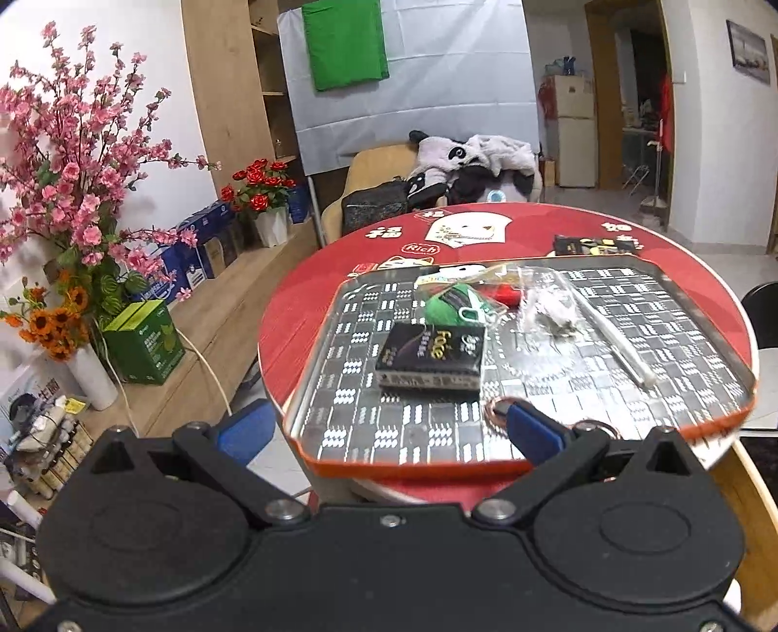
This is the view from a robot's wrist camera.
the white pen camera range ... 217 millimetres.
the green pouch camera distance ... 261 millimetres.
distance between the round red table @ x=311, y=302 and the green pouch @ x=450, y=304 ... 141 millimetres.
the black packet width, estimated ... 63 millimetres.
